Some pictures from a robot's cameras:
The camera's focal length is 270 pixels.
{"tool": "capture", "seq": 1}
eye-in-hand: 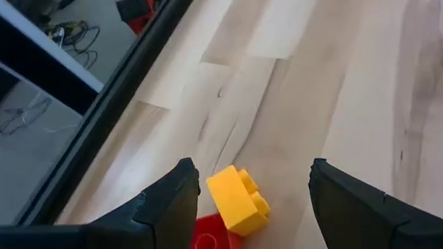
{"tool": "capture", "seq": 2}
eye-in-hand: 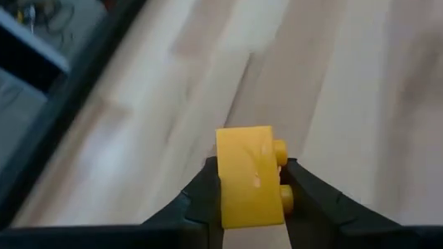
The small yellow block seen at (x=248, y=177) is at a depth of nine centimetres.
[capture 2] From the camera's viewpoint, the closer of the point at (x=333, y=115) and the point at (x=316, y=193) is the point at (x=316, y=193).
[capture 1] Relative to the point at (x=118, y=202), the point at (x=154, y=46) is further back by seven centimetres.
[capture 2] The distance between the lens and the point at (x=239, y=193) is nine centimetres.
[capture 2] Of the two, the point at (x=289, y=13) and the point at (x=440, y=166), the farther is the point at (x=289, y=13).
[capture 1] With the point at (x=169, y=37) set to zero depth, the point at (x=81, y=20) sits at one hundred ninety-one centimetres.
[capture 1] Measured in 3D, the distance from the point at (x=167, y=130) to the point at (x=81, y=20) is two hundred forty-one centimetres.
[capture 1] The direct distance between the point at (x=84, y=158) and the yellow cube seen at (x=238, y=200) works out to sixteen centimetres.
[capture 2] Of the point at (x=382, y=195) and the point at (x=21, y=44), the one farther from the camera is the point at (x=21, y=44).
